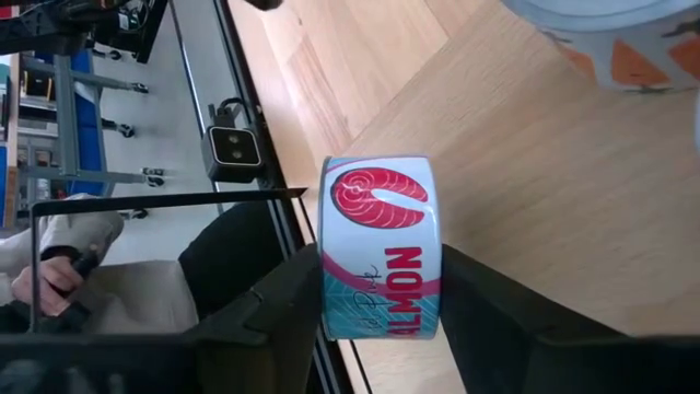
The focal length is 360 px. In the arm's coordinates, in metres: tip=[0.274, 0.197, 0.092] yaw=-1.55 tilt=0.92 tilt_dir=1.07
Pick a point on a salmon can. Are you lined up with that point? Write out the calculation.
Salmon can: at (383, 251)
Going straight down, the gripper lands at: (381, 255)
Offset right in the picture ~ 0.011 m
Offset up in the picture ~ 0.003 m
Picture right, in the arm's axes = (cos(yaw), sin(yaw)) = (cos(-1.55), sin(-1.55)) = (0.021, -1.000)
Picture up, in the arm's axes = (-sin(yaw), cos(yaw)) = (1.000, 0.021)
Move = offset right * picture right + offset up * picture up = 0.011 * (0.021, -1.000) + 0.003 * (1.000, 0.021) = (0.003, -0.011) m
New position = tip + move = (0.274, 0.197) + (0.003, -0.011) = (0.277, 0.186) m
Distance to move = sqrt(0.003**2 + (-0.011)**2) = 0.011 m
Lined up (within 0.02 m)? 0.011 < 0.02, so yes
